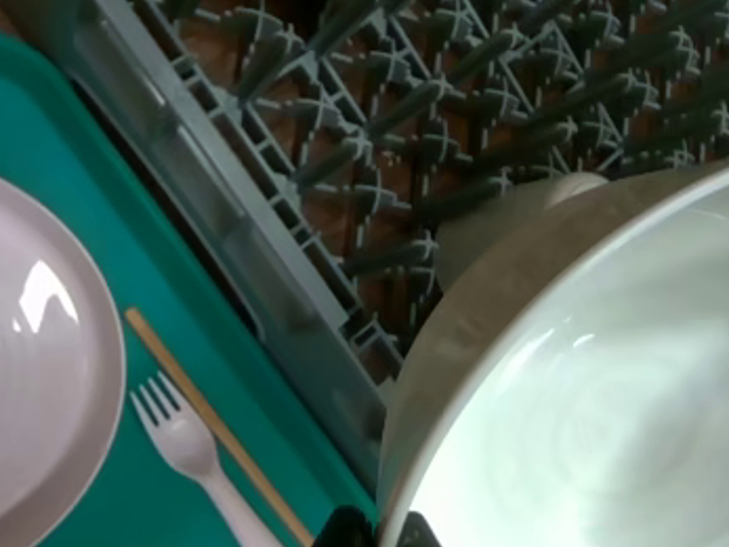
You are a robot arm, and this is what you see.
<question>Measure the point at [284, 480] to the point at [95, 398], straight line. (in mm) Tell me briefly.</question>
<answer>The distance separating the point at [284, 480] and the point at [95, 398] is roughly 106 millimeters.</answer>
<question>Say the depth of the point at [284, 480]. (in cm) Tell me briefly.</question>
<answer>The point at [284, 480] has a depth from the camera of 36 centimeters.</answer>
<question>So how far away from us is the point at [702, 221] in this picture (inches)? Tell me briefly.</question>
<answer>The camera sees the point at [702, 221] at a depth of 4 inches.</answer>
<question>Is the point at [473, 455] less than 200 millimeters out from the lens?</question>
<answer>yes</answer>
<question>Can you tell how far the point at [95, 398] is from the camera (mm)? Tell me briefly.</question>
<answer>The camera sees the point at [95, 398] at a depth of 316 millimeters.</answer>
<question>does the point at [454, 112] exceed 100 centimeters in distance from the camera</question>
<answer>no</answer>
